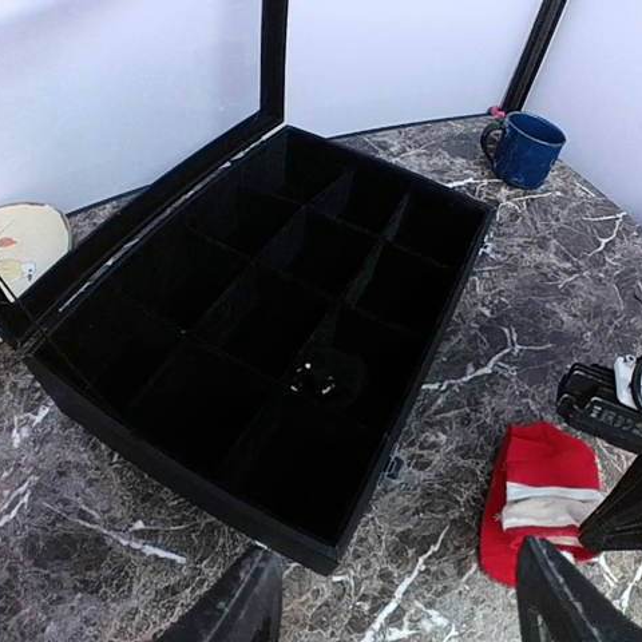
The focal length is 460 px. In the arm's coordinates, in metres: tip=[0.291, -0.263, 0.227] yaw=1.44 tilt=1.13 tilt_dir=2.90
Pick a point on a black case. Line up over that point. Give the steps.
Black case: at (285, 253)
Going straight down, the gripper lands at: (320, 615)
Gap right in the picture ~ -0.057 m
Gap up in the picture ~ 0.284 m
Picture right, in the arm's axes = (cos(yaw), sin(yaw)) = (cos(1.44), sin(1.44)) = (0.130, 0.991)
Picture up, in the arm's axes = (-sin(yaw), cos(yaw)) = (-0.991, 0.130)
Move = gap right * picture right + gap up * picture up = -0.057 * (0.130, 0.991) + 0.284 * (-0.991, 0.130) = (-0.289, -0.020) m
Target = tip + move = (0.291, -0.263) + (-0.289, -0.020) = (0.002, -0.283) m
Length of the move = sqrt((-0.289)**2 + (-0.020)**2) = 0.290 m
Already lined up (within 0.02 m)? 0.290 >= 0.02, so no
